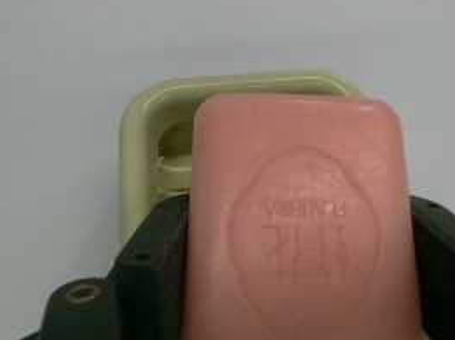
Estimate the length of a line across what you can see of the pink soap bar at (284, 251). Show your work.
True size ≈ 4.8 cm
Opposite edges: (189, 251), (412, 251)
Size in pixels = 412 - 189 = 223 px
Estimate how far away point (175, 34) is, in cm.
17.9
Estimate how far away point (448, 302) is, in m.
0.074
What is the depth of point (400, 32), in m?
0.191
